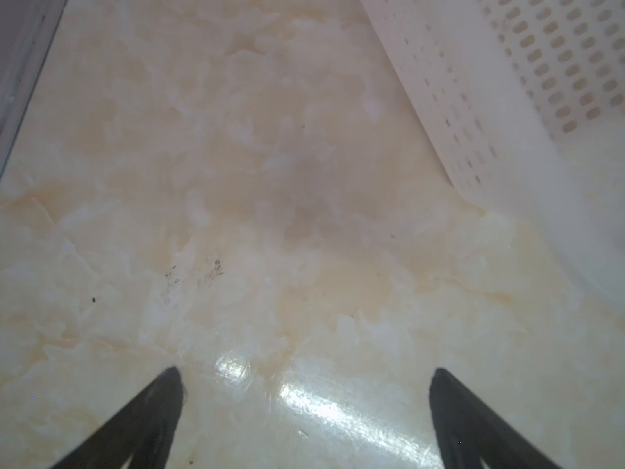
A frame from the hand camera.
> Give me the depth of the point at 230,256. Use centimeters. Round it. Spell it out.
eighteen centimetres
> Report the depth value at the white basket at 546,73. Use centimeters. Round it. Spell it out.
seventeen centimetres
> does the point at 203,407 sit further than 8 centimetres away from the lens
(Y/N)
Y
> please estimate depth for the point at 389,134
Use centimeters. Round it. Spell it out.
eighteen centimetres
